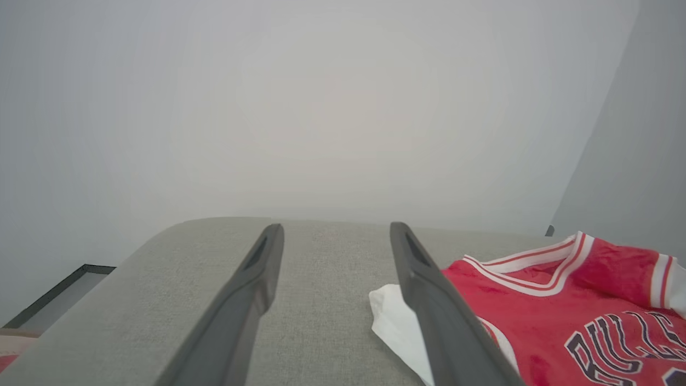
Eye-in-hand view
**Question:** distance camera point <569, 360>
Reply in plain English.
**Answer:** The depth of point <569, 360> is 21.6 cm.

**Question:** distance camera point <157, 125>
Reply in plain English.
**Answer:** The depth of point <157, 125> is 63.6 cm.

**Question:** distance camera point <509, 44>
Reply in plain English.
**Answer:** The depth of point <509, 44> is 55.6 cm.

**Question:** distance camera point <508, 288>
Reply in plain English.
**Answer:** The depth of point <508, 288> is 30.3 cm.

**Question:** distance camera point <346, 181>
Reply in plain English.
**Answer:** The depth of point <346, 181> is 68.3 cm.

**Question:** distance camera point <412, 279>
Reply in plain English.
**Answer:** The depth of point <412, 279> is 7.8 cm.

